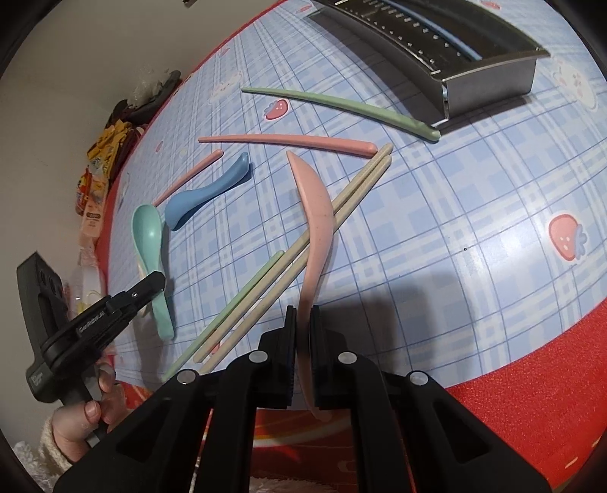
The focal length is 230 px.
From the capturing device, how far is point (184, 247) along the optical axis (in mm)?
219

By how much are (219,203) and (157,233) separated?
9.3 centimetres

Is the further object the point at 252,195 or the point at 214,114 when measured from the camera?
the point at 214,114

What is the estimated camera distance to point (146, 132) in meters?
0.470

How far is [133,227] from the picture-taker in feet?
0.675

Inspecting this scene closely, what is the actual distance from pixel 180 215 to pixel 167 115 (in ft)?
1.137

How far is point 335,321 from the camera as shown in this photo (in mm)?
123

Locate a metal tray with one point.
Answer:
(490, 80)

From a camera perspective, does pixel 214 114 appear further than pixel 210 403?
Yes

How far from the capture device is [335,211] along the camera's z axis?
13.1 centimetres

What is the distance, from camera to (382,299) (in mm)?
112

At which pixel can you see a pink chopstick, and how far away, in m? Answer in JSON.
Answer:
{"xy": [288, 139], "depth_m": 0.160}

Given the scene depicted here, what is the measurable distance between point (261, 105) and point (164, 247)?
7.70 inches

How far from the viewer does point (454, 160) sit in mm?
99

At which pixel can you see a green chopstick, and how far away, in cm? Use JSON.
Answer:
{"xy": [235, 302], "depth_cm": 16.1}

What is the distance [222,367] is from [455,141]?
0.227 metres

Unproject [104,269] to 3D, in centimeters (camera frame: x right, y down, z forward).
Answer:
(-54.7, 4.7, 47.6)

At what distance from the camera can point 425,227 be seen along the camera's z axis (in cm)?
10.5

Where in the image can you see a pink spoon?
(315, 213)

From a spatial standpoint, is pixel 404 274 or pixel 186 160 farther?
pixel 186 160

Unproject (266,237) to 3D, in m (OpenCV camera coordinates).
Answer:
(-0.025, -0.010, 0.160)
